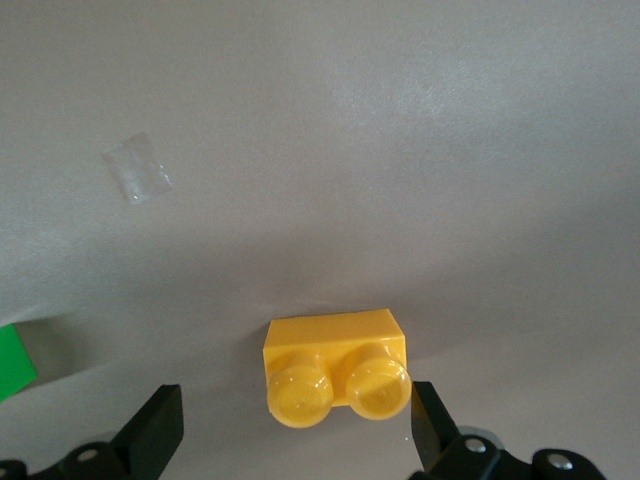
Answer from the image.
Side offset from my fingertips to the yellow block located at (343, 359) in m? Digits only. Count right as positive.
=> +0.02
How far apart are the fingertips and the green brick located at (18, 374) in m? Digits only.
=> 0.14
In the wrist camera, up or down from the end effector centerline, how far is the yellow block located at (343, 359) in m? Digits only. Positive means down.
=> -0.01
